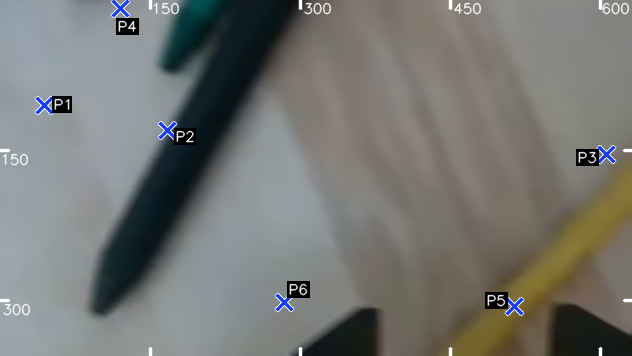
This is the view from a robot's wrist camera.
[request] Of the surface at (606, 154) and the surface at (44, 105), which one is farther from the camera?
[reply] the surface at (44, 105)
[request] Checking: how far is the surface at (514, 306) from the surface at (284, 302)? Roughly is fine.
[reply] approx. 0.05 meters
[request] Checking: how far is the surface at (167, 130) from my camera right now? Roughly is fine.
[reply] approx. 0.14 meters
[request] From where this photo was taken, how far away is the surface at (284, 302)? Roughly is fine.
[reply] approx. 0.13 meters
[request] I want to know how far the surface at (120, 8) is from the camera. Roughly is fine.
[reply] approx. 0.14 meters
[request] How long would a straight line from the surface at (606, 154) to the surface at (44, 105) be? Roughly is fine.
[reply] approx. 0.12 meters
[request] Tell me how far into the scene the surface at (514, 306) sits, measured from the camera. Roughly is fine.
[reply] approx. 0.11 meters
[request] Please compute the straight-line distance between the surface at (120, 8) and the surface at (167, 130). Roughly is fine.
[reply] approx. 0.03 meters
